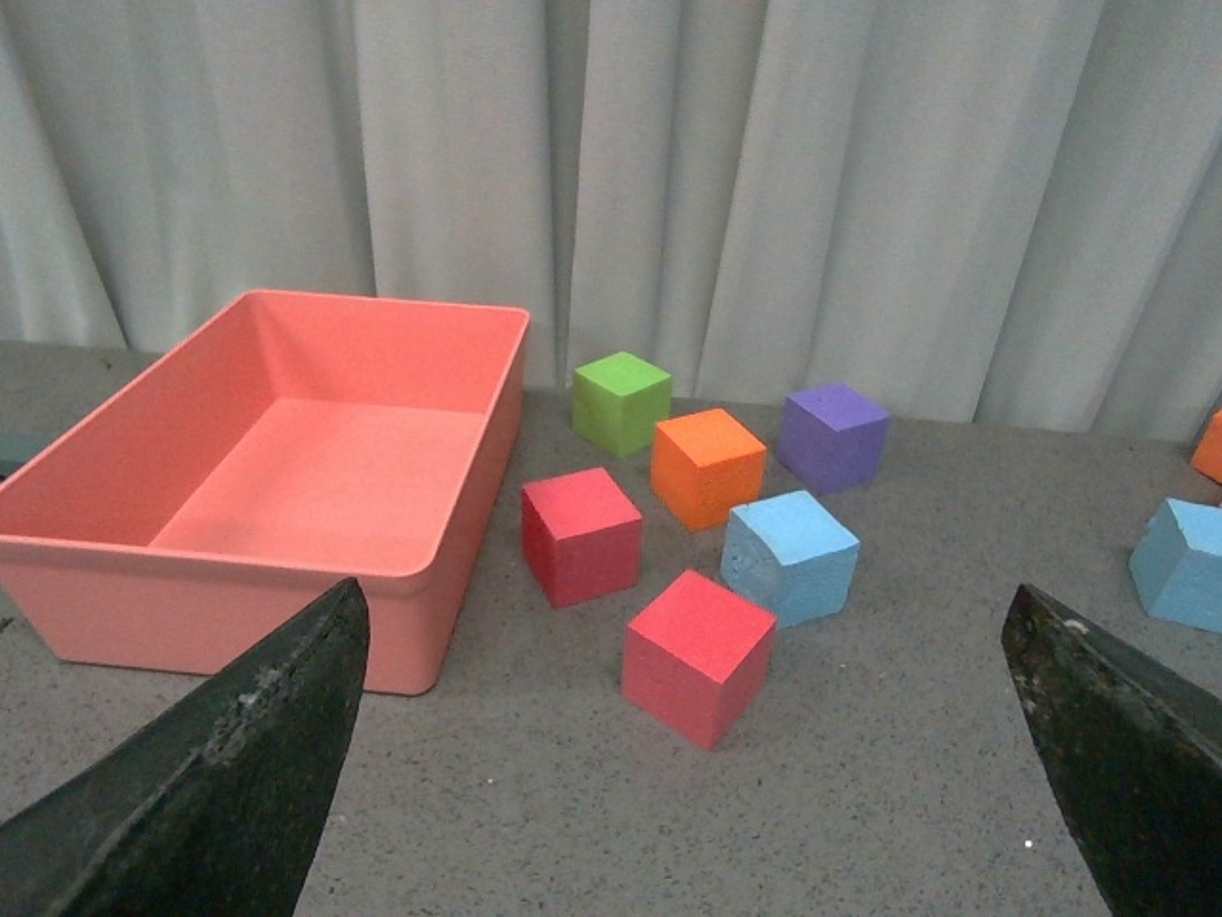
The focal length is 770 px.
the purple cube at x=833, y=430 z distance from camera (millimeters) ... 578
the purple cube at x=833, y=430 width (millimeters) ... 79
